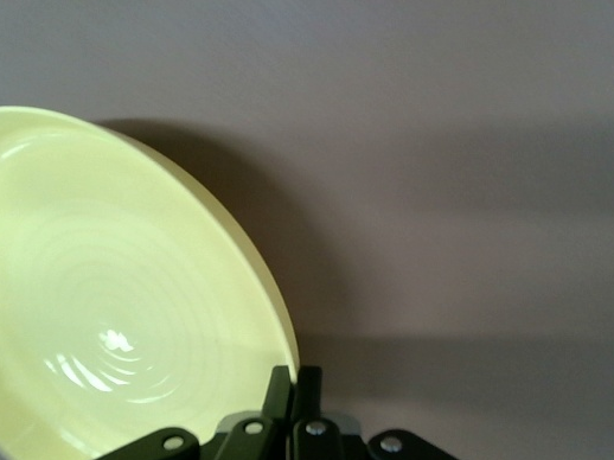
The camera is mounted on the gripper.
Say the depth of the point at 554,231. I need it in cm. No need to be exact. Around 15 centimeters.
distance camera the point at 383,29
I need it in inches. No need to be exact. The camera is 6 inches from the point at 383,29.
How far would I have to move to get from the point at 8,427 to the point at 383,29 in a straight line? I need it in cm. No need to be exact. About 23 centimeters.
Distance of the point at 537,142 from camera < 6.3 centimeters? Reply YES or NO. NO.
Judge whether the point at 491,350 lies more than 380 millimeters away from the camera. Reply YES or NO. NO.
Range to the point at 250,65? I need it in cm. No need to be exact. Around 15 centimeters.
